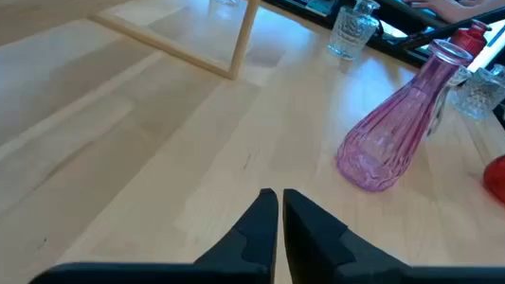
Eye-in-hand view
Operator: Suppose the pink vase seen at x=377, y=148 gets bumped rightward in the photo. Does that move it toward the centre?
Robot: no
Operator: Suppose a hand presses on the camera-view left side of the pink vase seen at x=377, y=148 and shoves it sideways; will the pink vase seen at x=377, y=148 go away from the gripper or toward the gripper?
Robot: away from the gripper
